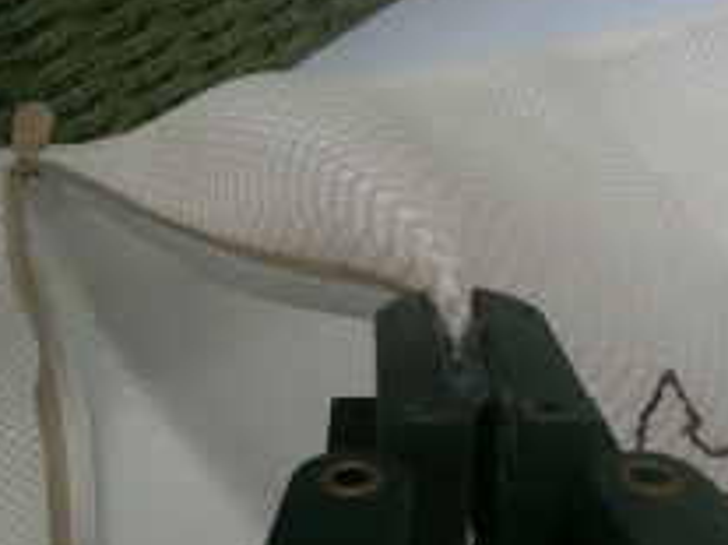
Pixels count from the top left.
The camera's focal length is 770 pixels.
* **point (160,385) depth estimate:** 0.251 meters
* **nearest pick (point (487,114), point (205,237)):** point (205,237)
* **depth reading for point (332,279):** 0.162 meters
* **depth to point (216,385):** 0.247 meters
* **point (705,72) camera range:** 0.291 meters
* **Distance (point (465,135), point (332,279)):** 0.120 meters
